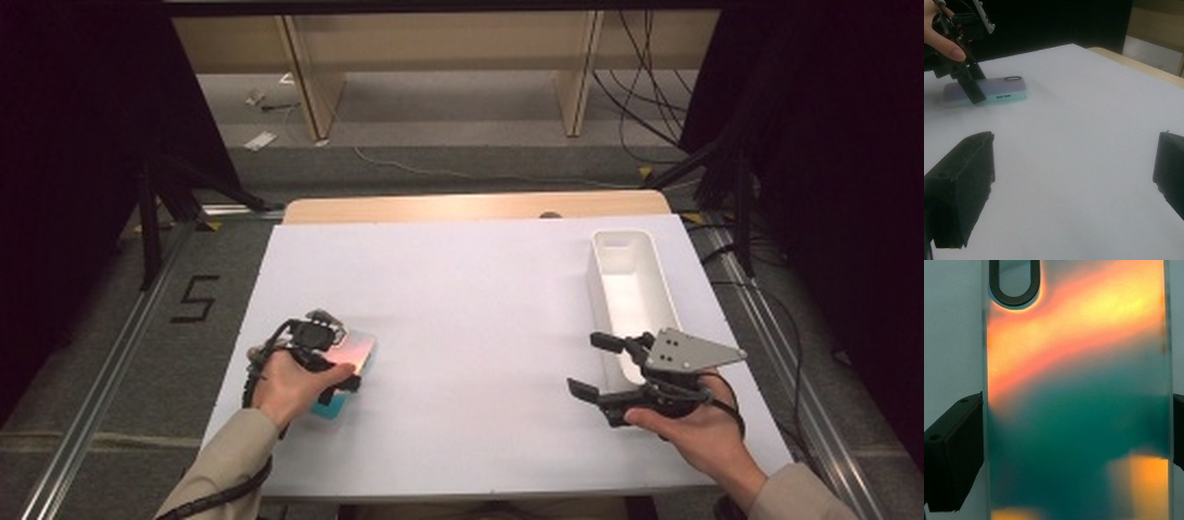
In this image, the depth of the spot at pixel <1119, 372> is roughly 7.9 centimetres.
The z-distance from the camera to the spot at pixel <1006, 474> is 8.0 centimetres.
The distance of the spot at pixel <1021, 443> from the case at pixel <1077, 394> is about 2.5 centimetres.
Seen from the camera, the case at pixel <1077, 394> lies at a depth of 7.9 centimetres.
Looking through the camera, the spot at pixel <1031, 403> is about 7.9 centimetres away.
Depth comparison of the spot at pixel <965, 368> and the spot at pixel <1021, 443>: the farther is the spot at pixel <965, 368>.
